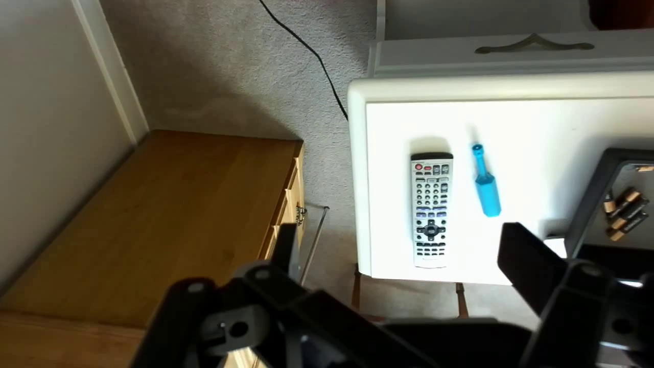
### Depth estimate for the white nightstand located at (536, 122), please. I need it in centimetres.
approx. 41 cm

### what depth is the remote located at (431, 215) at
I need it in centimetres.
approx. 50 cm

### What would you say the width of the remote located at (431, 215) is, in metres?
approx. 0.05 m

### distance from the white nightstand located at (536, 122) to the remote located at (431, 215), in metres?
approx. 0.16 m

